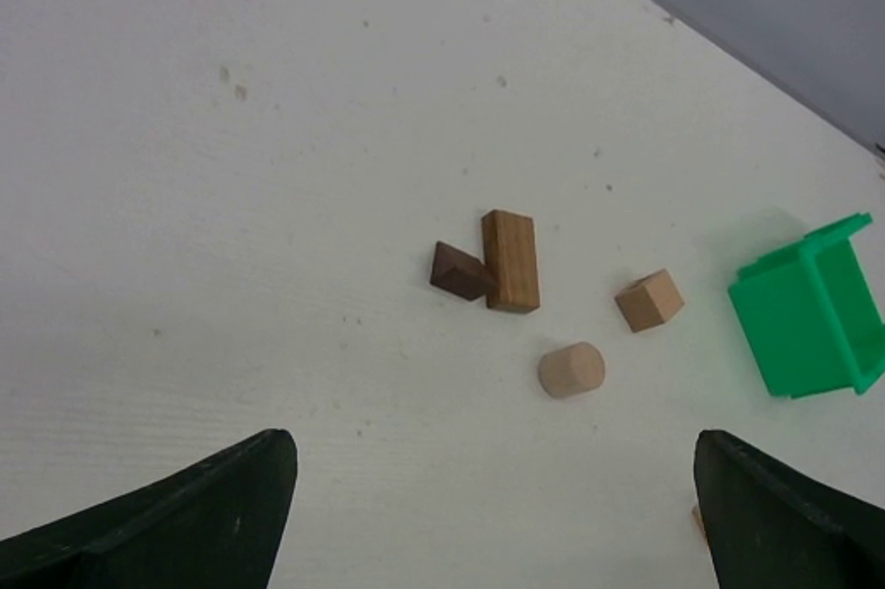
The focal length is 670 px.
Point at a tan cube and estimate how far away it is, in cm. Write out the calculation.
Location: (650, 299)
Edge pixels: (624, 315), (678, 288)
Apparent span = sqrt((678 - 624)^2 + (315 - 288)^2) = 60 px
True span ≈ 4.1 cm
Depth = focal length * true span / apparent span = 670 * 4.1 / 60 = 45.8 cm
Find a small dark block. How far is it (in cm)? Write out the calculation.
Location: (460, 270)
Edge pixels: (433, 260), (491, 289)
Apparent span = sqrt((491 - 433)^2 + (289 - 260)^2) = 65 px
True span ≈ 3.6 cm
Depth = focal length * true span / apparent span = 670 * 3.6 / 65 = 37.1 cm
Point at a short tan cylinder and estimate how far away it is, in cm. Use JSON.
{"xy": [569, 369], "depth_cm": 39.1}
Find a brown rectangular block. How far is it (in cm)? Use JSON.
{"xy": [511, 260], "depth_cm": 39.7}
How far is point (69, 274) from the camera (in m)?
0.267
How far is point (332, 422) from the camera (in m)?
0.322
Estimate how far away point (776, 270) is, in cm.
51.7
